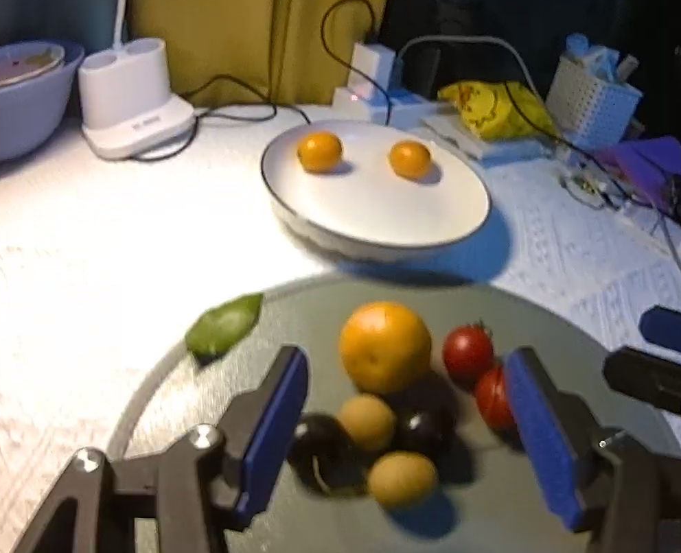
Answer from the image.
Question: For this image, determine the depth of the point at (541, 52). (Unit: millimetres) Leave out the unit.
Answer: 608

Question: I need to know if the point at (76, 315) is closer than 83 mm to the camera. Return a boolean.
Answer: False

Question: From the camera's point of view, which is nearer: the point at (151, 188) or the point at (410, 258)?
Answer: point at (410, 258)

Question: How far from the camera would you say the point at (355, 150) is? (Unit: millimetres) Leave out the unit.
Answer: 368

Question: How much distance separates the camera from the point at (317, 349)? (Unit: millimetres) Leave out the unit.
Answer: 220

